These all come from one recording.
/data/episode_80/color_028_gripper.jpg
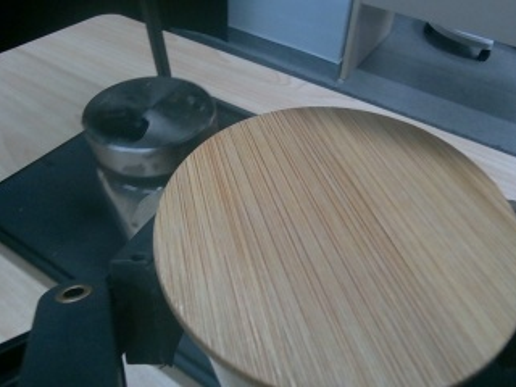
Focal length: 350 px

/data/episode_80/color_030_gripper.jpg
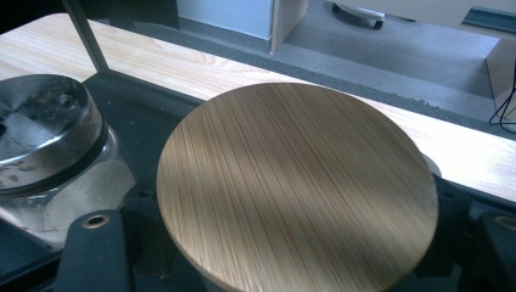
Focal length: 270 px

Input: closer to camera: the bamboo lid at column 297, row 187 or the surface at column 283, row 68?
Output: The bamboo lid at column 297, row 187.
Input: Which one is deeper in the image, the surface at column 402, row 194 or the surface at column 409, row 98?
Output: The more distant is the surface at column 409, row 98.
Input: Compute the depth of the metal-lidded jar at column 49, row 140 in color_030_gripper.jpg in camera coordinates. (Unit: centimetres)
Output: Approximately 8.6cm.
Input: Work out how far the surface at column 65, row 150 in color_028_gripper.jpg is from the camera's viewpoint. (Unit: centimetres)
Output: The camera is 27.8cm from the surface at column 65, row 150 in color_028_gripper.jpg.
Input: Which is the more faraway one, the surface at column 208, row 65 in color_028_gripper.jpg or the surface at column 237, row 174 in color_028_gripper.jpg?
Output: The surface at column 208, row 65 in color_028_gripper.jpg is deeper.
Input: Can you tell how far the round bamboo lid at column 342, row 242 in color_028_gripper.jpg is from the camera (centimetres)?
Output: Maybe 6.9cm.
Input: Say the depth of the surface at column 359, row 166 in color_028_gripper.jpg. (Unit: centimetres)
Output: Approximately 8.2cm.
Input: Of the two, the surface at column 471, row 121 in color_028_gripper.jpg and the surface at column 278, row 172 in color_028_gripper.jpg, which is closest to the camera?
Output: The surface at column 278, row 172 in color_028_gripper.jpg is nearer the lens.
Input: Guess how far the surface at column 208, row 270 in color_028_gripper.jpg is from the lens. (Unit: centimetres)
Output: Estimated at 6.8cm.
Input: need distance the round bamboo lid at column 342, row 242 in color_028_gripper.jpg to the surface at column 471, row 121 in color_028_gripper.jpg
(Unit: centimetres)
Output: Around 159.7cm, point to point.
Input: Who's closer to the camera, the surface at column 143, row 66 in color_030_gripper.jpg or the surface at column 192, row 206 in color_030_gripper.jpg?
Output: The surface at column 192, row 206 in color_030_gripper.jpg is closest.
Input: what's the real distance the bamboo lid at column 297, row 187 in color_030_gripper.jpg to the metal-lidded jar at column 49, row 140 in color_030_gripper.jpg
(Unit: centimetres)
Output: About 8.2cm apart.
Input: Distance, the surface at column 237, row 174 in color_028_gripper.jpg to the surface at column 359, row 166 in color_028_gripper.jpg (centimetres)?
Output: About 2.9cm.
